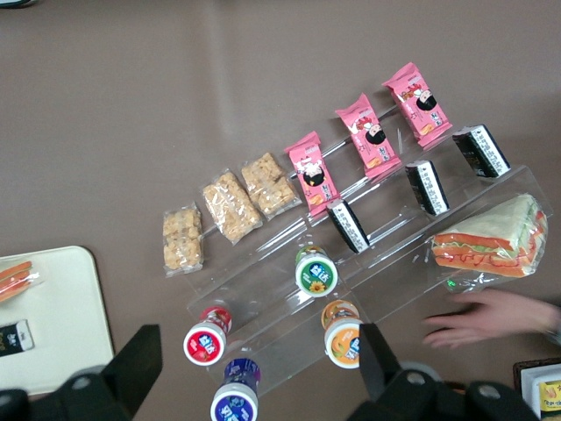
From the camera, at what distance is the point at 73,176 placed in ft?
1.992

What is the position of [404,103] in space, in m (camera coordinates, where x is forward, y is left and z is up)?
(0.521, -0.186, 0.166)

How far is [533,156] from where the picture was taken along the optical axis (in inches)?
22.96

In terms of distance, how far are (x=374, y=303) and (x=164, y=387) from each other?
1.400ft

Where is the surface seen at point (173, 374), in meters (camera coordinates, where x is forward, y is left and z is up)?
(0.634, 0.209, -0.308)

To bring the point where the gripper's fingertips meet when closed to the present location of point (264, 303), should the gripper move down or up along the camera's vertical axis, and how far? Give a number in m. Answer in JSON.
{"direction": "down", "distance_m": 0.115}

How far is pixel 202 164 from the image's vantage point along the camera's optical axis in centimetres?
59.9

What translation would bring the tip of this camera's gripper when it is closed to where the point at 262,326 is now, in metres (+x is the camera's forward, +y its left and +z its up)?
(0.453, 0.030, -0.155)

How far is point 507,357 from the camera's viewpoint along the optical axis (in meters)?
0.616

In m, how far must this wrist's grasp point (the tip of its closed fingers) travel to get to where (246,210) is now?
0.409

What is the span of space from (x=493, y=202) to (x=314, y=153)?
26.3cm

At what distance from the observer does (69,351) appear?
632mm

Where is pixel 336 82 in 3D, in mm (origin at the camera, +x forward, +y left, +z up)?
(582, -90, 222)

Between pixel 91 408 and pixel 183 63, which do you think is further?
pixel 183 63

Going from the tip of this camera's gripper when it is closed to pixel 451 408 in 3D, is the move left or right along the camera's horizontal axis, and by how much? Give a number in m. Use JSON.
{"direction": "right", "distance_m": 0.055}

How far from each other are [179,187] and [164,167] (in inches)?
1.75

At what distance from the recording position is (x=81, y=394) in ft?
0.297

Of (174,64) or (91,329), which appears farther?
(91,329)

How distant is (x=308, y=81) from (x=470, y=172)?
1.059 ft

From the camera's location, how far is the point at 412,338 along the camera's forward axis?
2.026 feet

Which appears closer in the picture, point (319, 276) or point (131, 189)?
point (319, 276)

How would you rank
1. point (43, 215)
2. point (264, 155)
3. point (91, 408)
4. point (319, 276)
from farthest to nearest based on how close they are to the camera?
point (43, 215), point (264, 155), point (319, 276), point (91, 408)

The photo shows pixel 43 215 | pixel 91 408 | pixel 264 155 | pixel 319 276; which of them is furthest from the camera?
pixel 43 215

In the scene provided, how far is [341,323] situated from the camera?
0.389m

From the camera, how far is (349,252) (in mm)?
605

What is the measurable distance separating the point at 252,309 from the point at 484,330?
1.276ft

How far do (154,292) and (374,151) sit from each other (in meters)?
0.462
